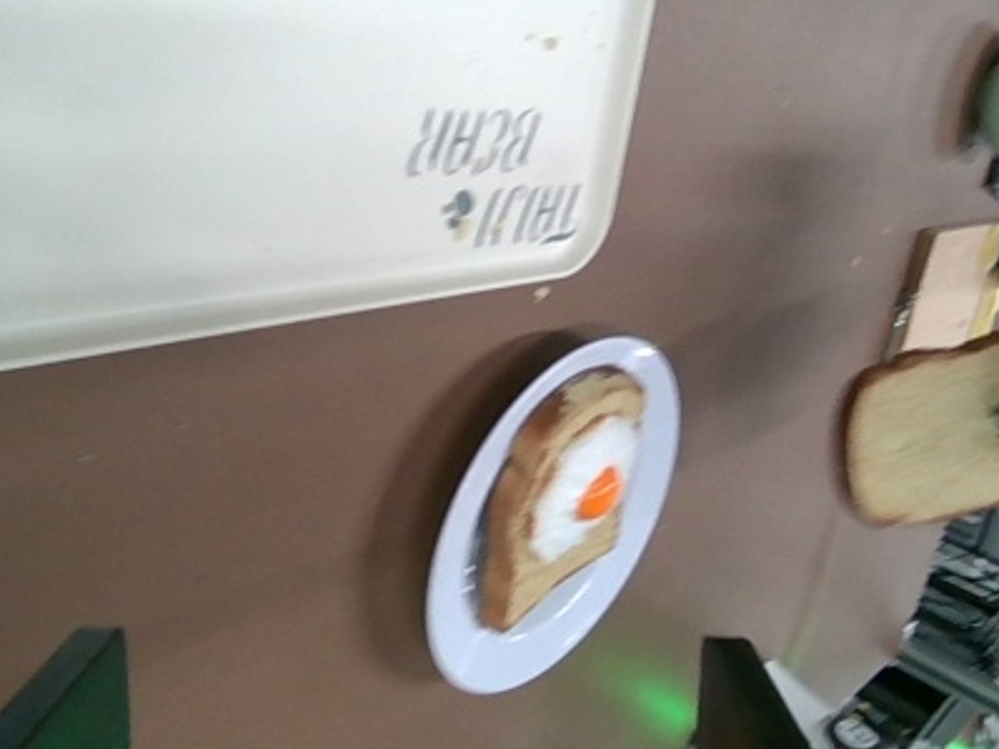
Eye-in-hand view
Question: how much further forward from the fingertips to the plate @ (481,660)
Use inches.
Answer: around 14 in

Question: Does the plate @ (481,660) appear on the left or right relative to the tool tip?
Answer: right

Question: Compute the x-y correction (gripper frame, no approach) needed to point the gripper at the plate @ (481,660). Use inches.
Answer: 1 in right, 6 in down

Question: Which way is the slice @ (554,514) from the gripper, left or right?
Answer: right

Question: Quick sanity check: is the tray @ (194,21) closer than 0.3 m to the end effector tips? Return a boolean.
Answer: true

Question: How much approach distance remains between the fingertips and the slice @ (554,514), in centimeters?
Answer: around 35 cm

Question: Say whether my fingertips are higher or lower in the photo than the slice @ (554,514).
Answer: lower

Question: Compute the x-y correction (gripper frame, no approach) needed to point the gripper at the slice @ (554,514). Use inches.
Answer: 2 in right, 3 in down

